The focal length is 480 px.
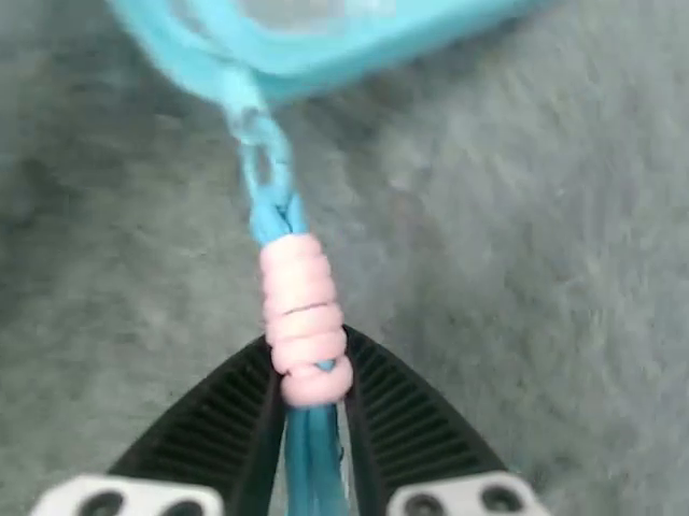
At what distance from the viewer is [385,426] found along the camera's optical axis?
0.095 meters

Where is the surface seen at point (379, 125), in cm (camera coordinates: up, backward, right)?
(6.0, -21.9, 1.1)

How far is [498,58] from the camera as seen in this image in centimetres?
23.2

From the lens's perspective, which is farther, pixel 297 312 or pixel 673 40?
pixel 673 40

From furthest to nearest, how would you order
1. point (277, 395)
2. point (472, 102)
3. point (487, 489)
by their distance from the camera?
point (472, 102), point (277, 395), point (487, 489)

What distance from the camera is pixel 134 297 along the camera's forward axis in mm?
198

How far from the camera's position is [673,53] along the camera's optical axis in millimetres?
255

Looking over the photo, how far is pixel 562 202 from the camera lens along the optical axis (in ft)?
0.768

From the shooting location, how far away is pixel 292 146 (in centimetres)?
21.1

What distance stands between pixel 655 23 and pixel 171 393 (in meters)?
0.299

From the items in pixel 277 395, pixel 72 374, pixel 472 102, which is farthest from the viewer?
pixel 472 102

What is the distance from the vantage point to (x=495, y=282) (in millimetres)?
225

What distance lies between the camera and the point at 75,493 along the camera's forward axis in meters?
0.071

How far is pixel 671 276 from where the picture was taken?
243 millimetres

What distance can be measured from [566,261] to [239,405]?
0.605ft

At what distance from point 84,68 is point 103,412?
0.139 meters

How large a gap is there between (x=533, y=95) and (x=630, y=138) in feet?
0.184

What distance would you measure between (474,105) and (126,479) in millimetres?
207

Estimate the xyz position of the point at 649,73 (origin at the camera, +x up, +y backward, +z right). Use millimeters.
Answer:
(95, -250, 152)

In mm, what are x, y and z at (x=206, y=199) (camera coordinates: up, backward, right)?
(25, -204, -62)

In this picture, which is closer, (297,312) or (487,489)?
(487,489)

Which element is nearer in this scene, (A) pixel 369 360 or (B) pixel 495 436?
(A) pixel 369 360

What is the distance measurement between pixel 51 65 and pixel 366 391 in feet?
0.615
